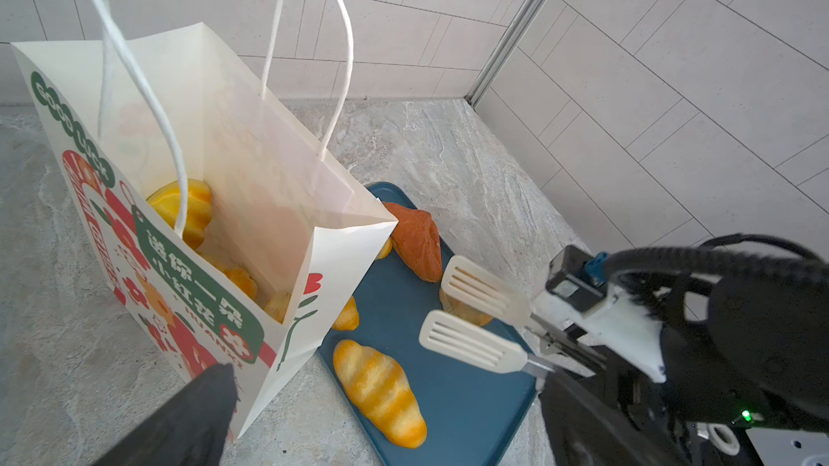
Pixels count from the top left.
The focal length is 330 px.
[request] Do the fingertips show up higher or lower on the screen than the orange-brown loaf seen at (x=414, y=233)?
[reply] The fingertips are lower in the image.
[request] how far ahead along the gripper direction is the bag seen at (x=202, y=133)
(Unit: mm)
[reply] 253mm along the approach axis.
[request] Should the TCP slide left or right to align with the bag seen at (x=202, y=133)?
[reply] Left, I think.
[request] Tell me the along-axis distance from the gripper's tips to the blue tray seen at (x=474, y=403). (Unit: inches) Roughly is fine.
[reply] 8in forward.
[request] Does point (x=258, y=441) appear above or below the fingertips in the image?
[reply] Point (x=258, y=441) appears below the fingertips in the image.
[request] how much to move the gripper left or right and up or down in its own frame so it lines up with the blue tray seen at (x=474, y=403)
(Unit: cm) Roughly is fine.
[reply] The gripper should go 11cm right and 34cm down.
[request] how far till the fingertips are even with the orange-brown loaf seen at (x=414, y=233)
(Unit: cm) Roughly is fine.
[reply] Looks like 36cm.
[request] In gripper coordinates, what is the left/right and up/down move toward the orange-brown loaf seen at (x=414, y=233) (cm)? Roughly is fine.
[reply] It's 4cm right and 20cm down.
